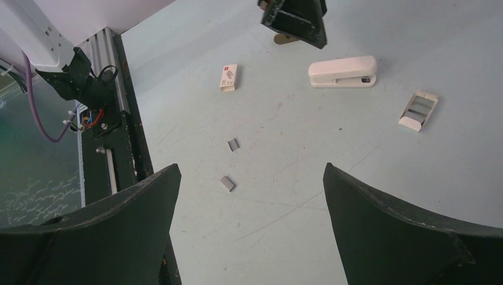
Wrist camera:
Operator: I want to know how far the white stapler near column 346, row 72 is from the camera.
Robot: approx. 40.2 centimeters
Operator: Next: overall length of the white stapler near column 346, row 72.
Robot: approx. 10.3 centimeters
